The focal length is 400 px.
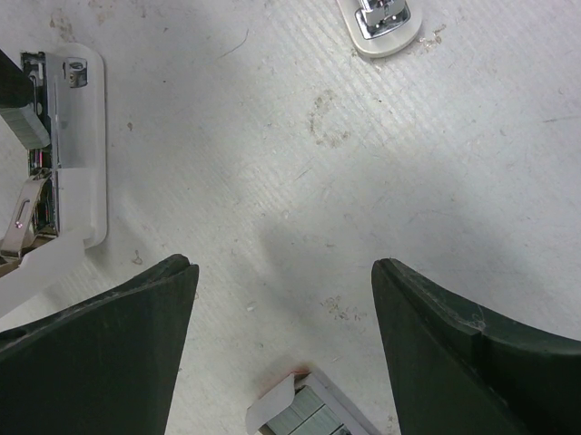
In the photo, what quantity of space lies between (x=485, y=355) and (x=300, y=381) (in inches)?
5.53

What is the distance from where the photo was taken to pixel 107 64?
20.4 cm

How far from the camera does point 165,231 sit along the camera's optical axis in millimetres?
207

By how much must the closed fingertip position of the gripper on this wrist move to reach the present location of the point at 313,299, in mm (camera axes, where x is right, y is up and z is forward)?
(14, -22, 42)

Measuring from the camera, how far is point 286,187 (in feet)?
0.62

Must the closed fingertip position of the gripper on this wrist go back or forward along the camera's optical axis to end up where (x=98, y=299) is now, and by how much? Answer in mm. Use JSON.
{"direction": "back", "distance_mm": 53}

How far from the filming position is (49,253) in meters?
0.18

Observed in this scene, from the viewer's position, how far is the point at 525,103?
15.9 cm

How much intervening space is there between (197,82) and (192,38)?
0.02 metres

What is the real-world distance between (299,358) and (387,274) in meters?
0.09

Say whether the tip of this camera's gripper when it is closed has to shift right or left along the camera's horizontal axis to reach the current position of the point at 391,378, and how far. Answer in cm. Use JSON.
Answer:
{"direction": "right", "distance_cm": 3.6}

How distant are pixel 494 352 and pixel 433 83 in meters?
0.13

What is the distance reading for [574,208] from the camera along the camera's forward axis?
15.9 centimetres

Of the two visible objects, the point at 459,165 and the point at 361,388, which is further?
the point at 361,388

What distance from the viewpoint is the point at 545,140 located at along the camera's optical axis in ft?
0.52

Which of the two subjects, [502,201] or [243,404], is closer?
[502,201]

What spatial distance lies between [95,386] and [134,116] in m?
0.16

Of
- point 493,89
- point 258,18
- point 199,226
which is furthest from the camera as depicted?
point 199,226

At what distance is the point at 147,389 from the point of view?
0.10 meters

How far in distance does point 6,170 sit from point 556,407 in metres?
0.27

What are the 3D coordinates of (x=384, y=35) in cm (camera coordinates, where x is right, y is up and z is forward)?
(3.9, 7.5, 16.1)

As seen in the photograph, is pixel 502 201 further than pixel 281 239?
No

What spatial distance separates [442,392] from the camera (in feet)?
0.28

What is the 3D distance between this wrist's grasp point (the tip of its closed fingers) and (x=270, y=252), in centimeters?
4.5

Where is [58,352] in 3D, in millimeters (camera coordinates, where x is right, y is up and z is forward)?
(-38, -22, 64)

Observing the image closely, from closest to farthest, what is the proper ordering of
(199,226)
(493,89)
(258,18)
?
(493,89) → (258,18) → (199,226)

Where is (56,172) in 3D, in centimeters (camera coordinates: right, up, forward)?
(-11.3, 2.2, 18.8)
